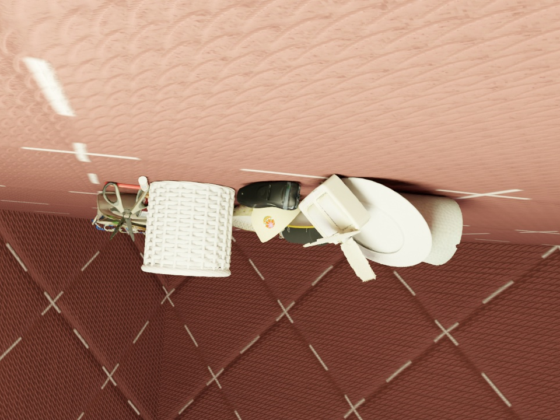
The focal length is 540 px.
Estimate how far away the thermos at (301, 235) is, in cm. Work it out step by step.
Edges: (281, 235), (322, 237)
Actual size across the view ≈ 9.9 cm
Size in pixels = √((322 - 281)² + (237 - 235)²) = 41 px
Distance from the camera = focal length · actual size / size in pixels = 540 · 9.9 / 41 = 130.4 cm
